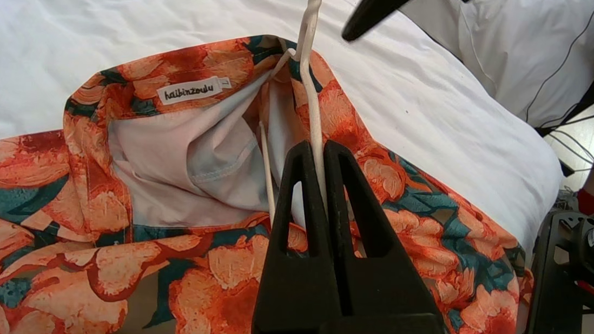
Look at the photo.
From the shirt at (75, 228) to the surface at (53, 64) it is 0.183 metres.
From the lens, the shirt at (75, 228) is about 0.262 metres away.
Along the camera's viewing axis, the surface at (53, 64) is 0.340 metres out.
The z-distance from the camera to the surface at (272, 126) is 0.293 metres.
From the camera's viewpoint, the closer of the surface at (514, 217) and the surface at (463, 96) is the surface at (514, 217).
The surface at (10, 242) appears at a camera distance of 0.238 metres.
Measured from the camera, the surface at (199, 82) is 0.268 metres away.
